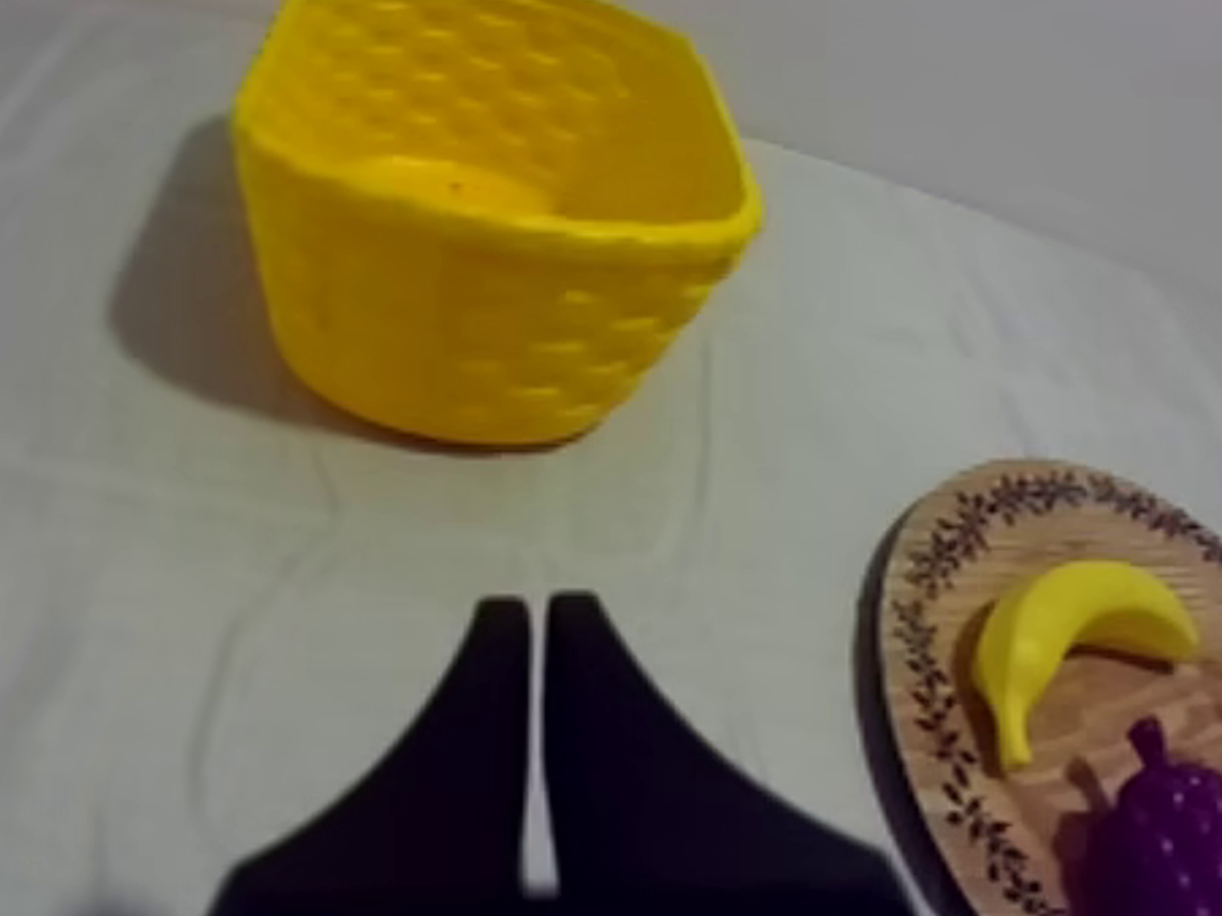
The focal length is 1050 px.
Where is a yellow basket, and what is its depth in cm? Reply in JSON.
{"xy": [494, 177], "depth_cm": 54.0}
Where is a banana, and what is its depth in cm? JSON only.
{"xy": [1101, 605], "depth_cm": 38.9}
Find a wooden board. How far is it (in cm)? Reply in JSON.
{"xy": [1020, 516], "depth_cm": 45.4}
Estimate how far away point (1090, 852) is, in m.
0.315
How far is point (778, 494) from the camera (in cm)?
44.2
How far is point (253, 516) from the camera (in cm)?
36.3
